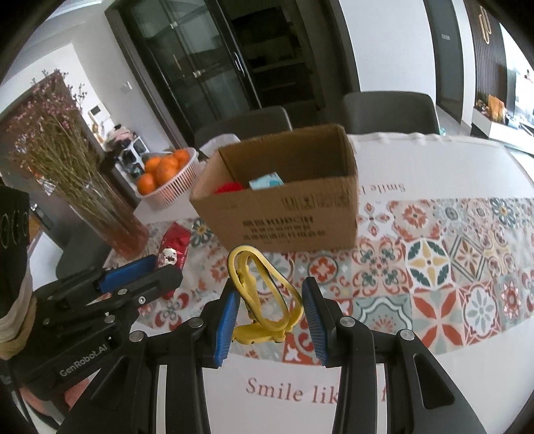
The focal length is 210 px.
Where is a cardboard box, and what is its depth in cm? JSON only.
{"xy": [310, 213], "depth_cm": 26.3}
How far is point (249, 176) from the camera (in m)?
0.409
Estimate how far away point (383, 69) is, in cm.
84.9
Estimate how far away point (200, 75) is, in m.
1.173
